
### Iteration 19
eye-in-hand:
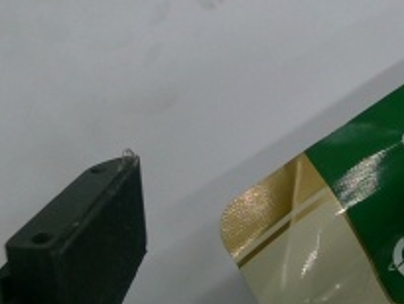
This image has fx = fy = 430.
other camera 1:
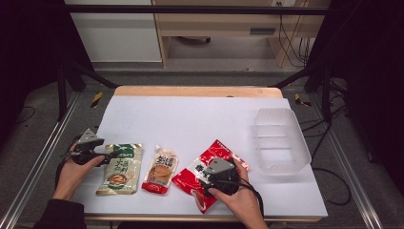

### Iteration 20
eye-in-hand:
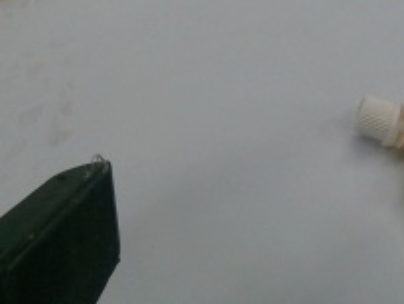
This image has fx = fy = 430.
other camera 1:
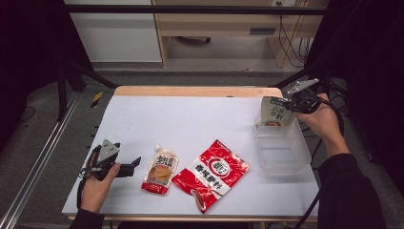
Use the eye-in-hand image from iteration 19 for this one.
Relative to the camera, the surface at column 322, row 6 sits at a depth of 173 mm.
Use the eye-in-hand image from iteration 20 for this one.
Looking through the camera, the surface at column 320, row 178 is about 189 mm away.
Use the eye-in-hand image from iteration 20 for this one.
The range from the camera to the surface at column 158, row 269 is 179 mm.
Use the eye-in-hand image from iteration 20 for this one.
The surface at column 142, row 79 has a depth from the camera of 262 mm.
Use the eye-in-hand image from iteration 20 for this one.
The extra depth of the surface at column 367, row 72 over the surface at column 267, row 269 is 60 mm.
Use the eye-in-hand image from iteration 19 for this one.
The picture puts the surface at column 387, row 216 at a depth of 109 mm.
